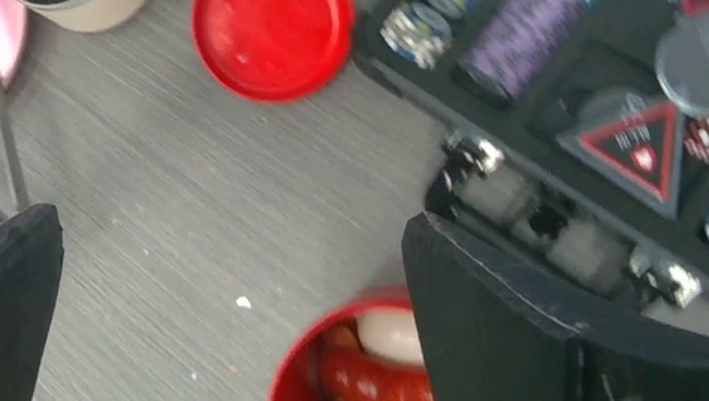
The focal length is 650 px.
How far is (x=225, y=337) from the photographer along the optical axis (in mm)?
457

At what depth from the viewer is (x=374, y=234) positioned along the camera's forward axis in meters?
0.453

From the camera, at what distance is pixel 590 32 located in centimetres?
39.5

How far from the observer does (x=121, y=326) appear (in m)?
0.465

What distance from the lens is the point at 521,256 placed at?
42.2 centimetres

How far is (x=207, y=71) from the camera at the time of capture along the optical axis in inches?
18.69

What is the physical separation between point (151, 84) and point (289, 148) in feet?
0.397

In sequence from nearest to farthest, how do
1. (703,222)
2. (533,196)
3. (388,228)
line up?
(703,222) < (533,196) < (388,228)

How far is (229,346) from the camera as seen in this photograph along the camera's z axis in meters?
0.457

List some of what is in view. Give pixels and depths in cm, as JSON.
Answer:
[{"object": "red sausage", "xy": [373, 379], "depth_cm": 38.1}]

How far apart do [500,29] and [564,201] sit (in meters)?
0.107

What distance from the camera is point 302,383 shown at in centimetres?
36.1

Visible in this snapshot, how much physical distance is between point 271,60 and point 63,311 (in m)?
0.246

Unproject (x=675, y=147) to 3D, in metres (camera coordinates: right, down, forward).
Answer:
(0.175, -0.031, 0.390)

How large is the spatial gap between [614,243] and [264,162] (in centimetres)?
22.7

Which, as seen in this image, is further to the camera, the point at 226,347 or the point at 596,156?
the point at 226,347

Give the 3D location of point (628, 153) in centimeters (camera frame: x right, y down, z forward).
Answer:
(15.2, -2.8, 39.3)
